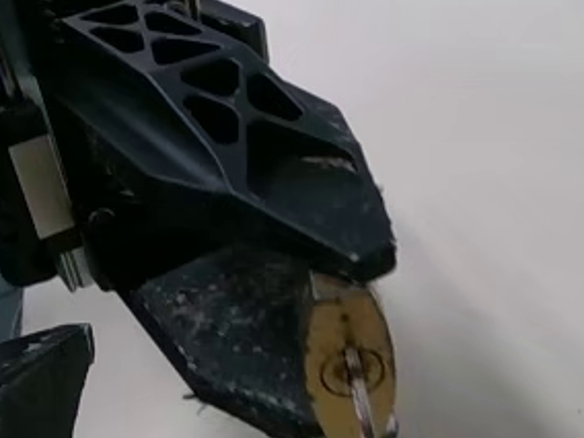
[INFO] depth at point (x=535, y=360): 0.204m
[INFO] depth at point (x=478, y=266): 0.237m
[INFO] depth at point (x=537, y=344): 0.207m
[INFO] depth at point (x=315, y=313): 0.107m
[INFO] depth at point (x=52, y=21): 0.137m
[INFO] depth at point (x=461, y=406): 0.204m
